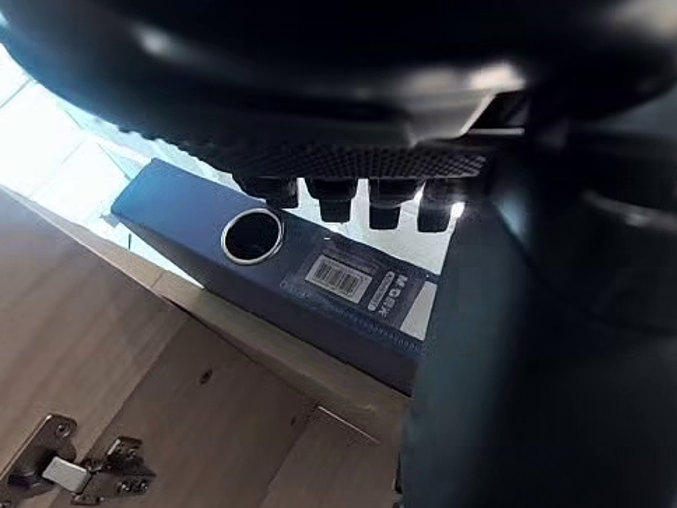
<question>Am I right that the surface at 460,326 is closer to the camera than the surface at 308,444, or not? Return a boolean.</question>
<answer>True</answer>
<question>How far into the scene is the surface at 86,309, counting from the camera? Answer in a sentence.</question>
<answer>The depth of the surface at 86,309 is 23.5 cm.</answer>
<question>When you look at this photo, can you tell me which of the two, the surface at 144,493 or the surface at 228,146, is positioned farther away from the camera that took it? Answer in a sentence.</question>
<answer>Seen from the camera, of the surface at 144,493 and the surface at 228,146 the further one is the surface at 144,493.</answer>
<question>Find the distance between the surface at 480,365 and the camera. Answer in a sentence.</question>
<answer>The z-distance from the camera to the surface at 480,365 is 5.6 cm.</answer>
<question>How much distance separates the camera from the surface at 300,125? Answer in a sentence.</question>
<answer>In camera coordinates, the surface at 300,125 has a depth of 5.4 cm.</answer>
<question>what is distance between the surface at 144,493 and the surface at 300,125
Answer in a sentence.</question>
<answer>In the real scene, the surface at 144,493 and the surface at 300,125 are separated by 34.7 cm, point to point.</answer>
